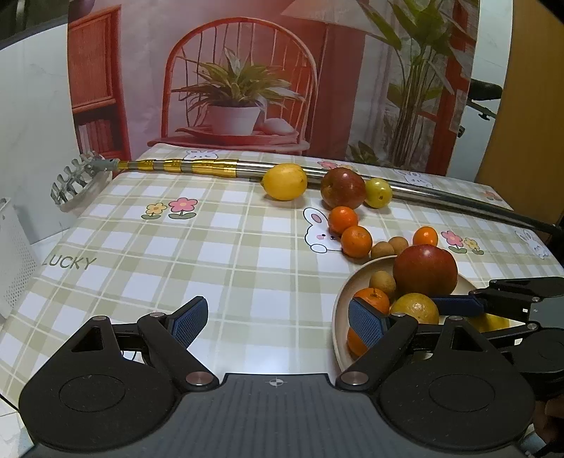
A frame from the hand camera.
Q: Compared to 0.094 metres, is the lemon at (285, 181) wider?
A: no
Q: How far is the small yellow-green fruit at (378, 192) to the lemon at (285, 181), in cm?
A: 14.1 centimetres
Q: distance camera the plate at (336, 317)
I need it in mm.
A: 203 millimetres
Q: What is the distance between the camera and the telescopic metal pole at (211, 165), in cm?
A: 42.1 centimetres
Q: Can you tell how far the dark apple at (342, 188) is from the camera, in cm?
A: 34.1 centimetres
